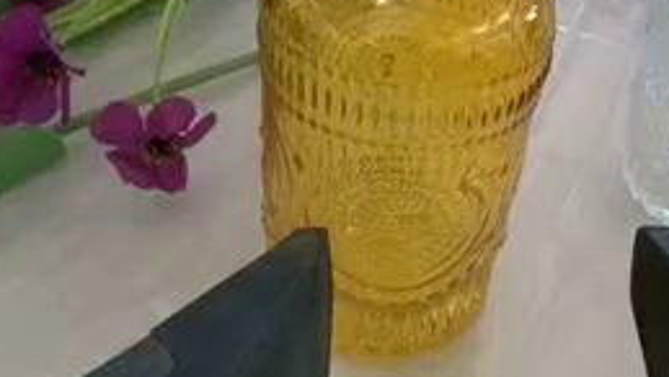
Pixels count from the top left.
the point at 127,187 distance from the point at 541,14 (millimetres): 149
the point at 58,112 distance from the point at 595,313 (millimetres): 171
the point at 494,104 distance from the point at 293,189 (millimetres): 51
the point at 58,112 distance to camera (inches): 10.4
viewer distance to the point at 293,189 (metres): 0.189
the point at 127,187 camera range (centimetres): 26.6
